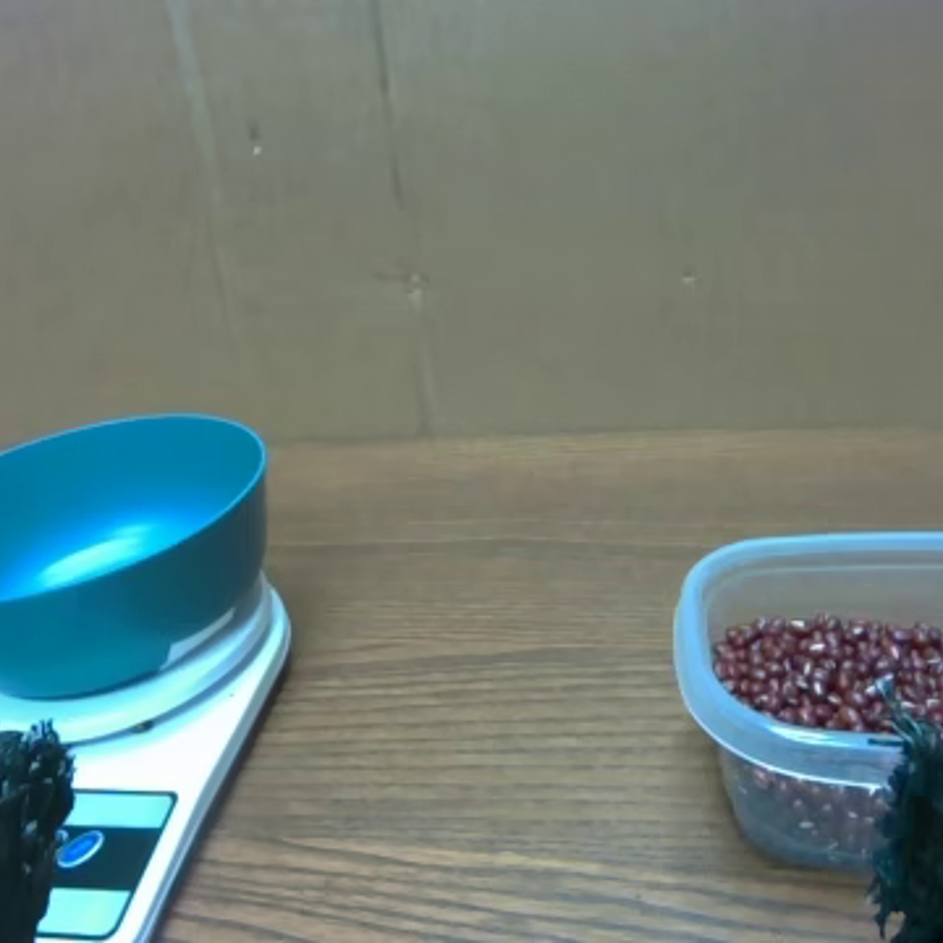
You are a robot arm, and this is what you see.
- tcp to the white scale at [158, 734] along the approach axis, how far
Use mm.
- 194 mm from the fingertips.
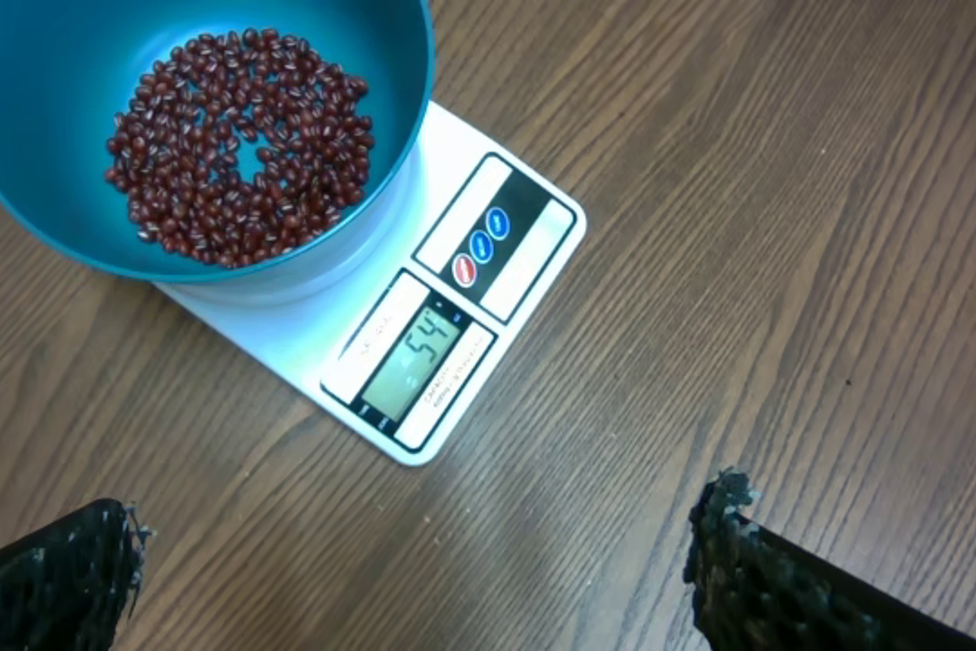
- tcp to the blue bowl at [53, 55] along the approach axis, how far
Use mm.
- 189 mm from the fingertips.
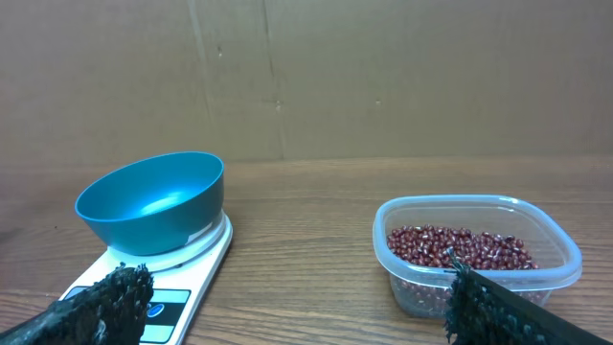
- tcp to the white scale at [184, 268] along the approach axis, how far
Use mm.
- 194 mm from the fingertips.
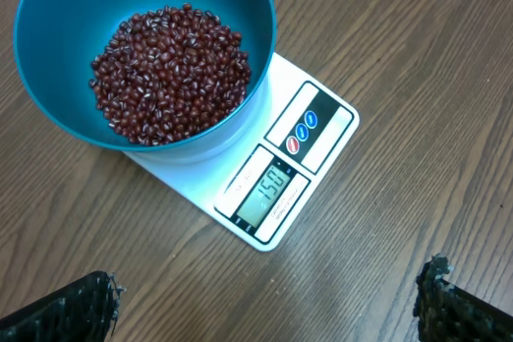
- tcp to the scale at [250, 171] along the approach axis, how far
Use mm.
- 174 mm from the fingertips.
